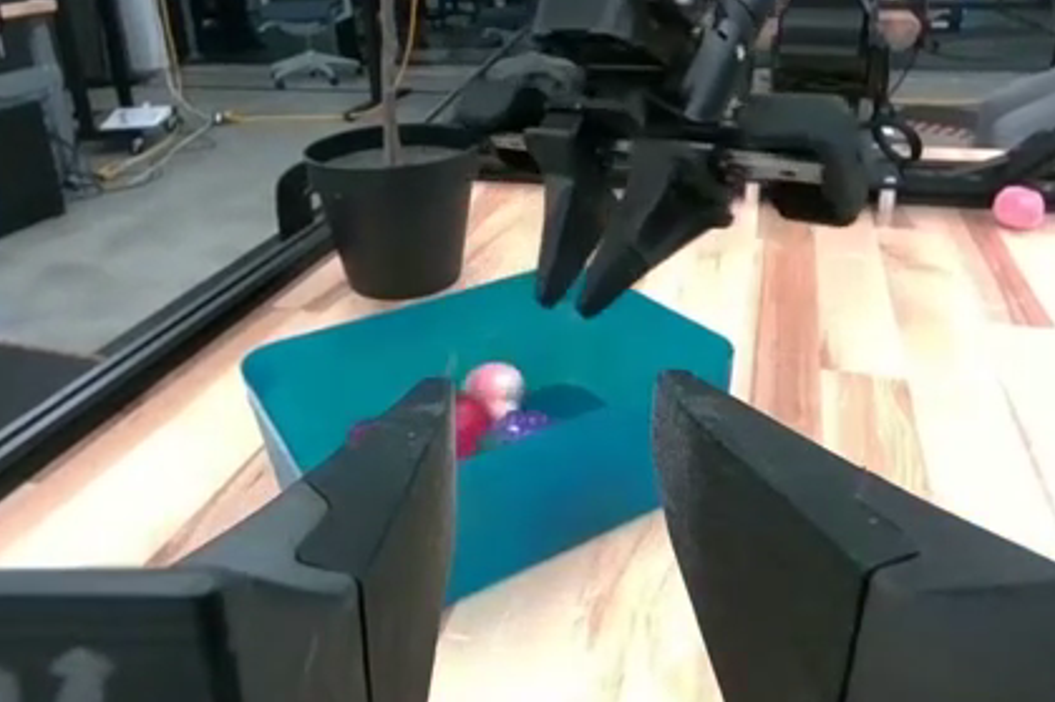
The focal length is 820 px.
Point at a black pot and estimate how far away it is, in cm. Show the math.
Location: (394, 212)
Edges: (321, 211), (467, 211)
Size in pixels = 467 − 321 = 146 px
Real size ≈ 9.9 cm
Distance = focal length × real size ÷ size in pixels = 820 × 9.9 ÷ 146 = 55.6 cm
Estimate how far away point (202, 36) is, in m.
5.33
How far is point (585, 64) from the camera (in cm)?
35.1
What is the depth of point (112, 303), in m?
2.67
